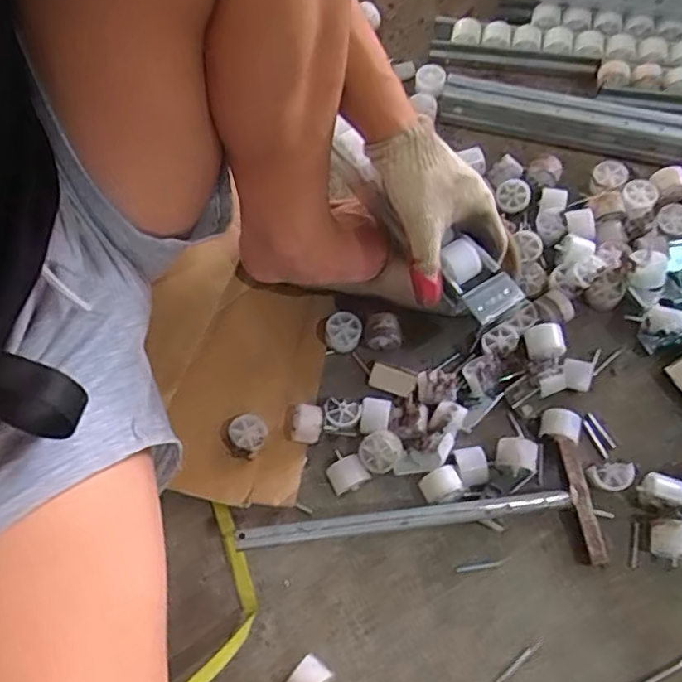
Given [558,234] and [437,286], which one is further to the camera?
[558,234]

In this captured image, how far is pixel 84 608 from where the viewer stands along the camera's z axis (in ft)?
1.297

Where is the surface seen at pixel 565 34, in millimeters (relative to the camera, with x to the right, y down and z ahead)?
(278, -379, 762)

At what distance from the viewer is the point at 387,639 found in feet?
1.703

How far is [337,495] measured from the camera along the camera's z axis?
565 mm

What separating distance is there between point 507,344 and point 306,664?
1.086 feet

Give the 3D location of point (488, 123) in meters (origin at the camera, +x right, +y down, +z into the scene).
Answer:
(0.174, -0.257, 0.727)

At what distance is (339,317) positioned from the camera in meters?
0.618

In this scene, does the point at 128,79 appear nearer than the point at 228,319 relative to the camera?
Yes

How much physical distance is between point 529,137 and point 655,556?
1.521ft

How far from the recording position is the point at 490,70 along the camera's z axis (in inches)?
30.84

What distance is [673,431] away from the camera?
1.903ft

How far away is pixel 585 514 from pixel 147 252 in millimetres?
421

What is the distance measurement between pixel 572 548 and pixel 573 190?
38.8cm

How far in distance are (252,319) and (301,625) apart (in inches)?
11.01

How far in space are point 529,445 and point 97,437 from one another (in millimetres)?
353

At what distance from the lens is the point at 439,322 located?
2.058 ft

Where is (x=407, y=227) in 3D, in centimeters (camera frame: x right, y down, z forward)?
(5.3, -9.0, 49.1)

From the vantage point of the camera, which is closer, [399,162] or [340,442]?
[399,162]

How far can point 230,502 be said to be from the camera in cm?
55.8

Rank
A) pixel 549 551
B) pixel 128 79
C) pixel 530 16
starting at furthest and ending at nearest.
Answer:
pixel 530 16, pixel 549 551, pixel 128 79

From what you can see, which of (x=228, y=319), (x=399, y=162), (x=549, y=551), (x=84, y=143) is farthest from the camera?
(x=228, y=319)

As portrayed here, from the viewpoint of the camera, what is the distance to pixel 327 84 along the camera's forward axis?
1.375 feet
